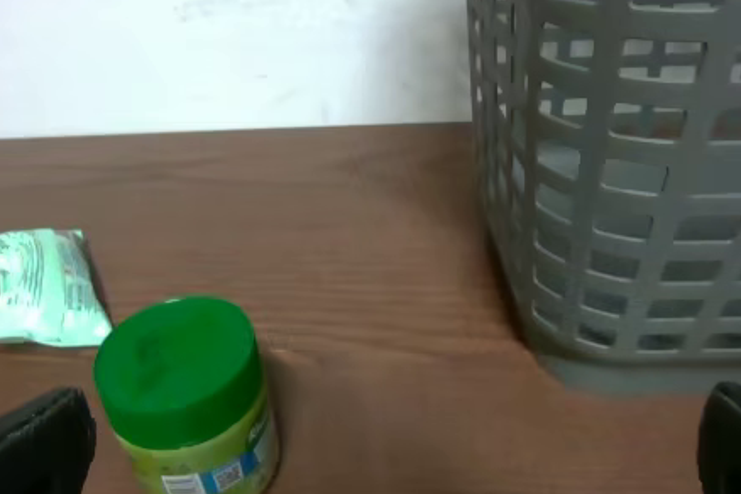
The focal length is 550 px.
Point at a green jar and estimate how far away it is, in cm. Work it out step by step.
Position in the image: (176, 367)
Edge pixels: (116, 436), (264, 387)
Apparent size = √((264 - 116)² + (436 - 387)²) = 156 px
Physical size ≈ 6.0 cm
Depth = focal length · physical size / apparent size = 550 · 6.0 / 156 = 21.2 cm
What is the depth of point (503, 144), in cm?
29.5
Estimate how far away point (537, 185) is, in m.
0.251
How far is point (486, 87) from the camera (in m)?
0.315
